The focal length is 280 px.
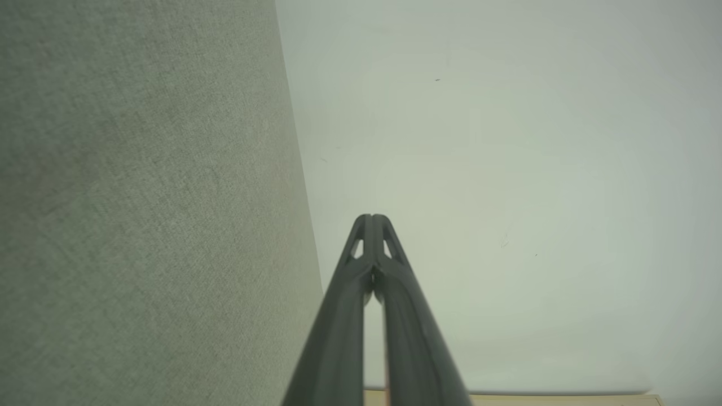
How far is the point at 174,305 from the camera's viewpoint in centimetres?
17.0

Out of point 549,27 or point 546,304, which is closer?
point 549,27

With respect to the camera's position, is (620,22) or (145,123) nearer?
(145,123)

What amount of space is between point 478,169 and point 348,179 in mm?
252

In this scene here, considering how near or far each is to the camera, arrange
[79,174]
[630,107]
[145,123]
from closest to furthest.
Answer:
[79,174]
[145,123]
[630,107]

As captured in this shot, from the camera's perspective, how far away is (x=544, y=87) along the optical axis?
446 mm

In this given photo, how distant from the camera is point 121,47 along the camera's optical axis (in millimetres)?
127

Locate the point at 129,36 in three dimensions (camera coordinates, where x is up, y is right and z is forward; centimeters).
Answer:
(9.0, -11.8, 13.1)

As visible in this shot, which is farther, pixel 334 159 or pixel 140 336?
pixel 334 159

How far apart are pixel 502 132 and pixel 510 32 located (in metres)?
0.155

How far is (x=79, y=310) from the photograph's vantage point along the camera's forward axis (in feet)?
0.382

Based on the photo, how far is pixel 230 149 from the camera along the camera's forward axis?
0.229 meters

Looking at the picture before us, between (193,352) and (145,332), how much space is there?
0.161 feet

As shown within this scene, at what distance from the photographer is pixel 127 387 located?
14.0cm

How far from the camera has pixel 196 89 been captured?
0.182 metres

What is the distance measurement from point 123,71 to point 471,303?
29.33 inches

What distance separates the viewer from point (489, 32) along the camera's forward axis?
0.421m

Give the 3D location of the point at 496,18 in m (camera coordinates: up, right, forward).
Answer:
(0.302, 0.208, 0.411)

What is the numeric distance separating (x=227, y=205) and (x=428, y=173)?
0.401 m

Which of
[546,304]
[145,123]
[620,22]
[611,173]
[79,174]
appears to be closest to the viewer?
[79,174]

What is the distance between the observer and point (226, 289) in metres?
0.226

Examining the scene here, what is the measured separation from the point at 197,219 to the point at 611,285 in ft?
2.741

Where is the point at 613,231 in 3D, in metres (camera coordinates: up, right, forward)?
(-0.037, 0.532, 0.558)
